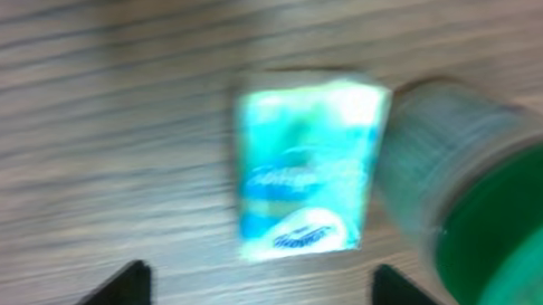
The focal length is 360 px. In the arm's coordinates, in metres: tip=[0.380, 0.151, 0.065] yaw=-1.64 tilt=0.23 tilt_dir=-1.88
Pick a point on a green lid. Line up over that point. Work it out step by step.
Green lid: pixel (534, 250)
Spot straight below the gripper: (245, 188)
Error right in the image ≈ 0.067 m
Error up in the image ≈ 0.009 m, ignoring height (the point only appears below the landing spot because of the viewpoint)
Image right, in the arm's axes = (cos(yaw), sin(yaw)) = (cos(-1.64), sin(-1.64)) = (-0.069, -0.998)
Image up, in the arm's axes = (-sin(yaw), cos(yaw)) = (0.998, -0.069)
Move = error right · image right + error up · image up = 0.067 · (-0.069, -0.998) + 0.009 · (0.998, -0.069) = (0.004, -0.067) m
Target = tip + move = (0.380, 0.151) + (0.004, -0.067) = (0.384, 0.084) m
Length of the move = √(0.004² + (-0.067)²) = 0.067 m
Lined up before moving (within 0.02 m)? 0.067 ≥ 0.02, so no
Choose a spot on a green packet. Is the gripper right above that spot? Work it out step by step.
Green packet: pixel (311, 116)
Spot straight below the gripper: (245, 188)
Error right in the image ≈ 0.024 m
Error up in the image ≈ 0.027 m
Image right, in the arm's axes = (cos(yaw), sin(yaw)) = (cos(-1.64), sin(-1.64)) = (-0.069, -0.998)
Image up, in the arm's axes = (-sin(yaw), cos(yaw)) = (0.998, -0.069)
Move = error right · image right + error up · image up = 0.024 · (-0.069, -0.998) + 0.027 · (0.998, -0.069) = (0.025, -0.026) m
Target = tip + move = (0.380, 0.151) + (0.025, -0.026) = (0.405, 0.125) m
Length of the move = √(0.025² + (-0.026)²) = 0.036 m
Lined up (within 0.02 m)? 0.036 ≥ 0.02, so no
